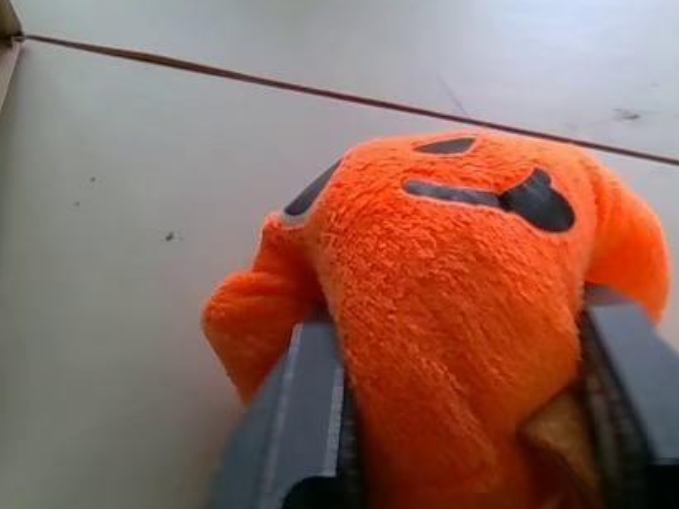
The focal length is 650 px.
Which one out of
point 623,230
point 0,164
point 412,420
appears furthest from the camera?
point 0,164

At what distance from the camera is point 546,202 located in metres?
0.083

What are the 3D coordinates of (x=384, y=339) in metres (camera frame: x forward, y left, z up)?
(0.074, -0.005, -0.010)

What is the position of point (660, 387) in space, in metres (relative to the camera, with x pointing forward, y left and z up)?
(0.066, -0.033, -0.014)

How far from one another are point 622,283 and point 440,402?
0.046 metres

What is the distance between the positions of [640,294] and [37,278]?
10.7 cm

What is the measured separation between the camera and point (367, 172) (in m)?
0.090

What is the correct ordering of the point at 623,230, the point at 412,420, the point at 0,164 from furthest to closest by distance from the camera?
the point at 0,164, the point at 623,230, the point at 412,420

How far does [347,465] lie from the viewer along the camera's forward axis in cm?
6.5

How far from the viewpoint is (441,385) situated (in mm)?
72

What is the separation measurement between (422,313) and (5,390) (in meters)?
0.074

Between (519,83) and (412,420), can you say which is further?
(519,83)

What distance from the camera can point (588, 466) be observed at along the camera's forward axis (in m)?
0.071

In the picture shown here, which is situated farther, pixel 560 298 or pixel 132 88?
pixel 132 88

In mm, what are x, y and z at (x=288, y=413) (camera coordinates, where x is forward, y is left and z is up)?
(70, 5, -17)

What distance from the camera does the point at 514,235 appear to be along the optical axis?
77 millimetres

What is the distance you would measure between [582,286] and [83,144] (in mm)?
111

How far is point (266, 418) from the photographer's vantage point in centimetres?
6.9

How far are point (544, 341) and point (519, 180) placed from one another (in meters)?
0.024

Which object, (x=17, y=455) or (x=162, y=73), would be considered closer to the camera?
(x=17, y=455)

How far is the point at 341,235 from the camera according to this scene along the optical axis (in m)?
0.083

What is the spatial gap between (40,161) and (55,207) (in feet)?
0.048

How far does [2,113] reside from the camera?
0.496 feet
